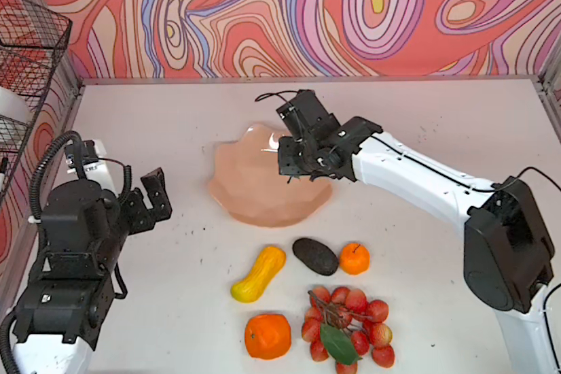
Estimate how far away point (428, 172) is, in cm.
60.0
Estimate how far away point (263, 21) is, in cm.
115.7
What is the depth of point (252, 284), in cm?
86.3
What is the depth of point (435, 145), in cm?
112.6
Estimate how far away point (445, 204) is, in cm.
57.3
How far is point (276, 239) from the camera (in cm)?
97.5
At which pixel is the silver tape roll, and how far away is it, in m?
(6, 101), 0.756 m
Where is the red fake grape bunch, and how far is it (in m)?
(341, 324), 0.816 m
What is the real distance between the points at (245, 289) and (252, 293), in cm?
1.5
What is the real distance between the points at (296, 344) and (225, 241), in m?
0.23
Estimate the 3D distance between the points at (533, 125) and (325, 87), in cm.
49.8
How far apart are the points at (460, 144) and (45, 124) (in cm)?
94.7
